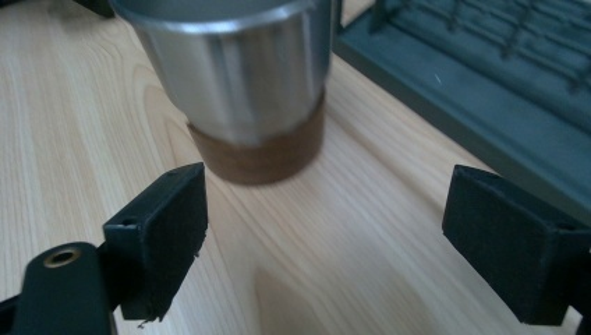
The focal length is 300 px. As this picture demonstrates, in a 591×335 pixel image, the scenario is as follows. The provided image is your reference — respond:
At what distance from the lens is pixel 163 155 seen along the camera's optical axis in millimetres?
164

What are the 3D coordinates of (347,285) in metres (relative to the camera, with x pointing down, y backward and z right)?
(0.046, -0.118, 0.021)

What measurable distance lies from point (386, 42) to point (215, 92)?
0.129 metres

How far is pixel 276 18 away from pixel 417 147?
4.19 inches

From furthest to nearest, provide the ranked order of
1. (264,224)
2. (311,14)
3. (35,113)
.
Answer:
(35,113) → (264,224) → (311,14)

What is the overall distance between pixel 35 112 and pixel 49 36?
99 millimetres

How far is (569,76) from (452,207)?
11.0 cm

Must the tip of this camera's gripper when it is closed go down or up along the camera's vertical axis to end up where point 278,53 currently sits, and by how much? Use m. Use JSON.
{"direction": "up", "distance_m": 0.041}

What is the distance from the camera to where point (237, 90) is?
0.098 m

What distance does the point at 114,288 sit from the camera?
6.2 centimetres

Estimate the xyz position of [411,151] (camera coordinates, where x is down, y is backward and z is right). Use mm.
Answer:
(-8, -156, 60)

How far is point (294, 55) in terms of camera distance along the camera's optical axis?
9.5cm

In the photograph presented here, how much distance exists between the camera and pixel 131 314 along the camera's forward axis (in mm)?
64

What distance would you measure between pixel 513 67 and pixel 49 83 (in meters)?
0.288

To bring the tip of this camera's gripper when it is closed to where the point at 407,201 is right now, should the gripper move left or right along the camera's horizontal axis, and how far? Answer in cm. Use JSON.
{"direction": "right", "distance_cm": 4.3}

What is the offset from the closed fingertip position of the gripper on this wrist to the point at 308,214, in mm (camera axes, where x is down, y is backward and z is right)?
(15, -25, -3)

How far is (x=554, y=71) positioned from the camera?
0.473ft

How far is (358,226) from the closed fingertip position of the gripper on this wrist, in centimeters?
3.4

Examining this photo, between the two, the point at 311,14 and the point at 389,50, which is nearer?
the point at 311,14

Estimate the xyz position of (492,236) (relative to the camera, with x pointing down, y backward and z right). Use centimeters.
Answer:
(1.7, -7.3, 4.8)

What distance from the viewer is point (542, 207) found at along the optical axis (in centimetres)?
6.6

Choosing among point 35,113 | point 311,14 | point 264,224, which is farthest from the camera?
point 35,113

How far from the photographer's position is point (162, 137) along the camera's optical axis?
0.173 metres

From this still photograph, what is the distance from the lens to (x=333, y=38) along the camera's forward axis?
0.667ft

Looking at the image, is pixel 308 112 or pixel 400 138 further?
pixel 400 138

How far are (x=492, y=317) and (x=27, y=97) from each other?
28.8cm

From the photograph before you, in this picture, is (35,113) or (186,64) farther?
(35,113)
